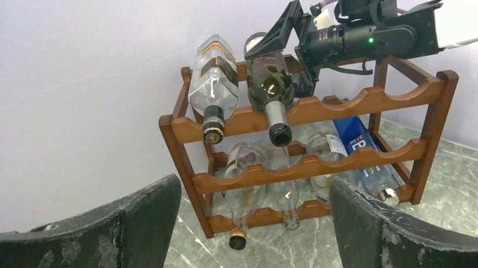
How far are the gripper fingertips from the wine rack @ x=314, y=168?
Right now, the wine rack @ x=314, y=168 is 325 mm from the gripper tips.
fingertips—the dark green wine bottle @ x=271, y=86 distance?
Right now, the dark green wine bottle @ x=271, y=86 is 279 mm from the gripper tips.
